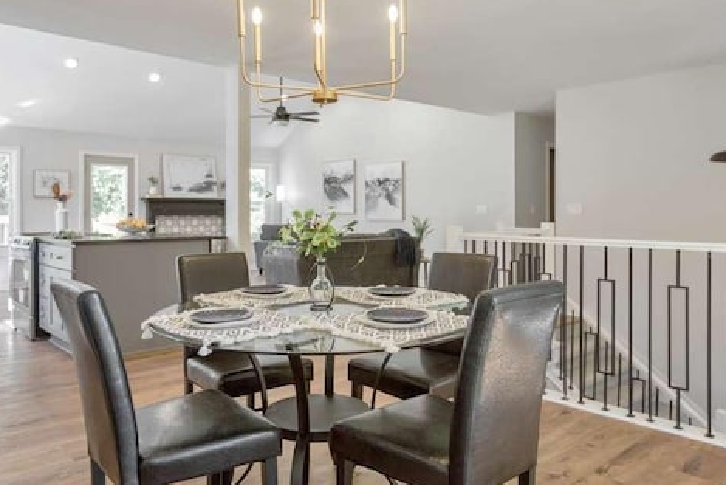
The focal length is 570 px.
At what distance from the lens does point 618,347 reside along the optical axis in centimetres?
542

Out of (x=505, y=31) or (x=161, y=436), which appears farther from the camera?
(x=505, y=31)

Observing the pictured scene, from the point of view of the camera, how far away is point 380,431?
169 centimetres

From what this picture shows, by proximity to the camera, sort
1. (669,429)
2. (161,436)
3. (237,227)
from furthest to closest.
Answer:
(237,227)
(669,429)
(161,436)

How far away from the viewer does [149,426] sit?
5.47 feet

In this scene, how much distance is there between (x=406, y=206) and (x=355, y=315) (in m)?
6.75

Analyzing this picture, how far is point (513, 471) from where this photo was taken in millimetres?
1634

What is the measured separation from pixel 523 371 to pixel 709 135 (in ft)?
14.1

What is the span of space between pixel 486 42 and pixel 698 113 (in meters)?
2.18

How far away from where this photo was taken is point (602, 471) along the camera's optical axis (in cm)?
258

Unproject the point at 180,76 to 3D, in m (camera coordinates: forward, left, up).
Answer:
(7.99, 2.63, 2.38)

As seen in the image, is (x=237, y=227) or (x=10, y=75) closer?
(x=237, y=227)

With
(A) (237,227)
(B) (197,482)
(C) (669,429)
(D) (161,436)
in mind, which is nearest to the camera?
(D) (161,436)

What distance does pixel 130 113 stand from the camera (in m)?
8.53

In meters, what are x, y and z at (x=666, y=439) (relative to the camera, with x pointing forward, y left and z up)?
(2.95, -1.50, -0.97)

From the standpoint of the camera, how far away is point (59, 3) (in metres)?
3.13

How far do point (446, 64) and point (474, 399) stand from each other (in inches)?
145

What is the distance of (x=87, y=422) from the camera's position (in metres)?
1.70

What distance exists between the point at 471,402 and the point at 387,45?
3163 mm

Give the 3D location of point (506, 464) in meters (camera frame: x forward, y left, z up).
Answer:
(1.60, -0.39, -0.60)

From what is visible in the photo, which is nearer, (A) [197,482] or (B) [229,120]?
(A) [197,482]

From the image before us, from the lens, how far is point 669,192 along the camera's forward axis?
514 centimetres

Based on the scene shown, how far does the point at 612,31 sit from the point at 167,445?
3.69 metres
